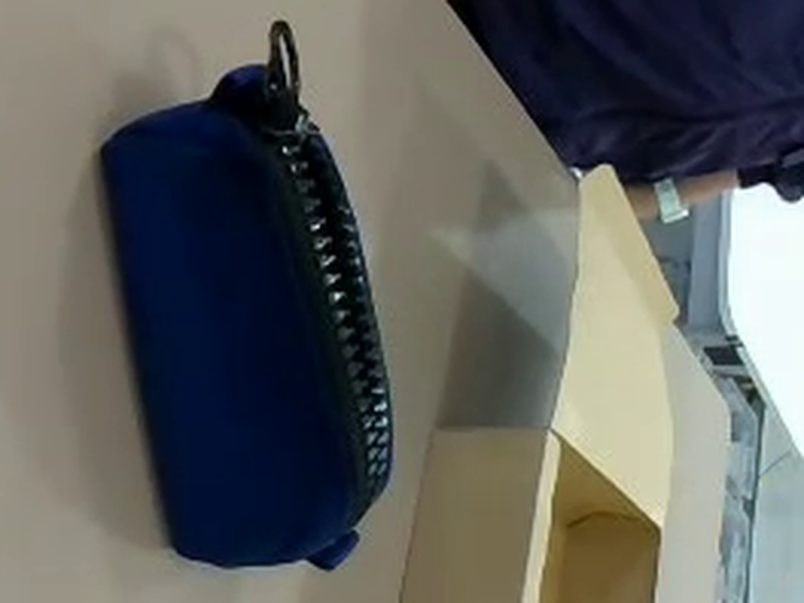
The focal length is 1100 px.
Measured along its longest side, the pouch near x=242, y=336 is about 20.5 centimeters.
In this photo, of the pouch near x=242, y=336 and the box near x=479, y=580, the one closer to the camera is the pouch.
